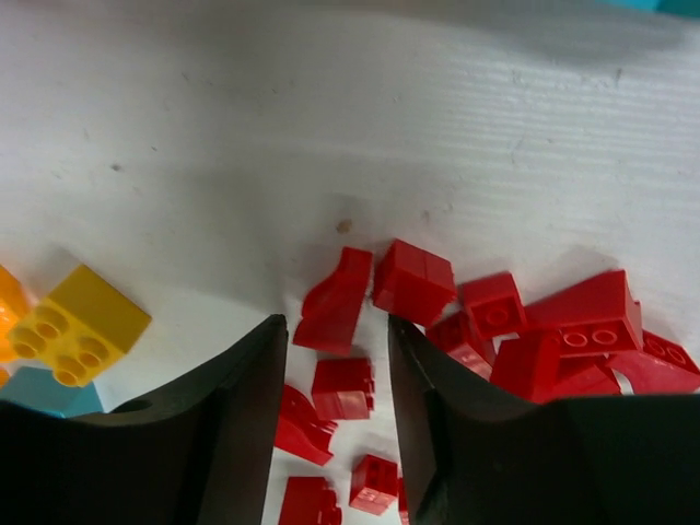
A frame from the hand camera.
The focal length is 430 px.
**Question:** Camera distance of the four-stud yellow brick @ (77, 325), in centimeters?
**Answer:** about 14.1 cm

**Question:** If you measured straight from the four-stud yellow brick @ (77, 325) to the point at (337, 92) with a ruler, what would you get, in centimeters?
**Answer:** about 11.2 cm

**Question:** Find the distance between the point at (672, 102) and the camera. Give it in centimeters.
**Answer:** about 10.3 cm

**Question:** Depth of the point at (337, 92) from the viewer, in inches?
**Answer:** about 4.3 in

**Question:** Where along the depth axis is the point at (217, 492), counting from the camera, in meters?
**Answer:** about 0.071 m

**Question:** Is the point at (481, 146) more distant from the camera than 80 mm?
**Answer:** yes

